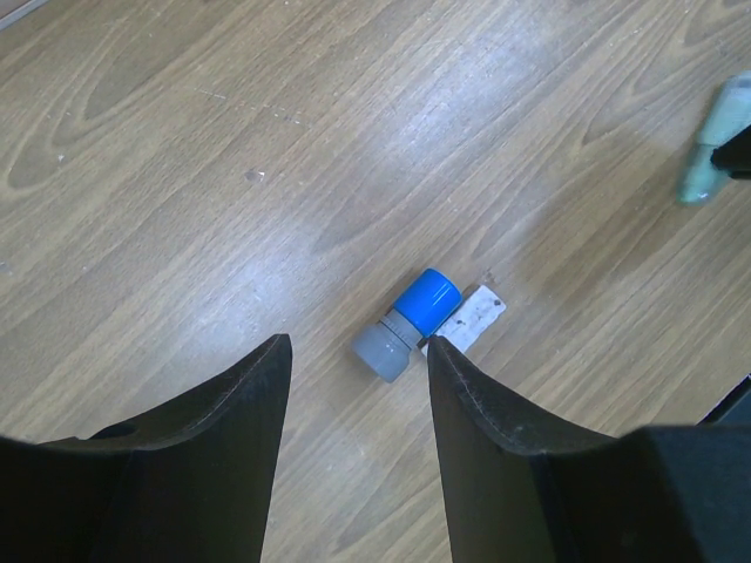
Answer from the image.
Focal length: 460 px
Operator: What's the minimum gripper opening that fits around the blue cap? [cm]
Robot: 3.2 cm.
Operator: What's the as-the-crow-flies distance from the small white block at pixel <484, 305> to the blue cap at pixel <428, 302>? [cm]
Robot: 3.9 cm.
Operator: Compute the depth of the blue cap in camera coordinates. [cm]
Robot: 25.0 cm.
